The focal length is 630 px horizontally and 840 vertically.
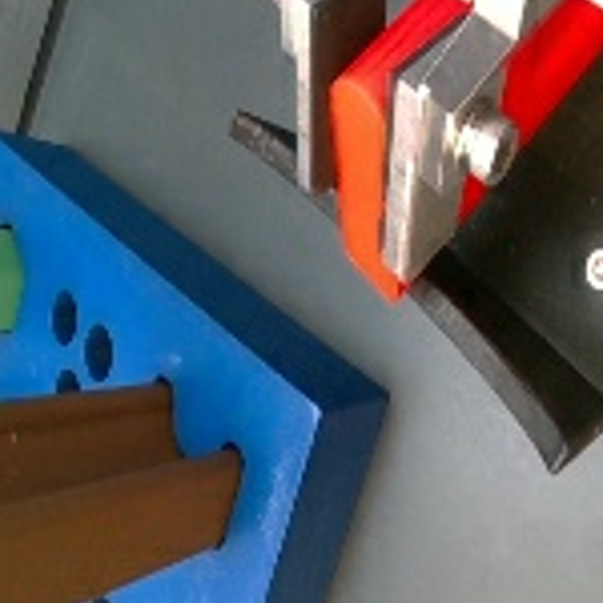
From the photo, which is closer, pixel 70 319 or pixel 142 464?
pixel 142 464

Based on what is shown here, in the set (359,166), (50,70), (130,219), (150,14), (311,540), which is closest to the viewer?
(359,166)

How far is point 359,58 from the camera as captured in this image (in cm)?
14.3

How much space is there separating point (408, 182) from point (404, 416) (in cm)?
13.0

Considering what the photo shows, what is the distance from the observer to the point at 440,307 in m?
0.173

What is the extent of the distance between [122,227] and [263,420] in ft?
0.352

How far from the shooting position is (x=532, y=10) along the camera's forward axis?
3.93 inches

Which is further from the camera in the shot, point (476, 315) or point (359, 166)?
point (476, 315)

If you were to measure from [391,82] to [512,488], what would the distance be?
13.8 cm

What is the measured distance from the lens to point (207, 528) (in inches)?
8.69

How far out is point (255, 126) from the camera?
19.5 cm

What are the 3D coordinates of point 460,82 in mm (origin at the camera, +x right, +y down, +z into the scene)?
(27, -28, 106)

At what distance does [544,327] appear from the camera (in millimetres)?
205

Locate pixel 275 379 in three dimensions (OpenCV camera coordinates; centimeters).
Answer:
(-0.9, 2.0, 21.6)

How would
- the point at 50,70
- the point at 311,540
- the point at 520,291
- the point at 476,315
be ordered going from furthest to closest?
1. the point at 50,70
2. the point at 311,540
3. the point at 520,291
4. the point at 476,315

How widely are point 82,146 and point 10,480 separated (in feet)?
0.665

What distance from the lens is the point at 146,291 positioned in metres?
0.254

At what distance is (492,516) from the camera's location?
0.725 feet

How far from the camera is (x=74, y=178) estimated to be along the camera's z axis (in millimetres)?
315

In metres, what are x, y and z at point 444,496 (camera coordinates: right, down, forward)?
(0.054, 0.055, 0.232)

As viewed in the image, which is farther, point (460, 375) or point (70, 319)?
point (70, 319)

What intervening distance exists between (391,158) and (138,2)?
0.251 metres
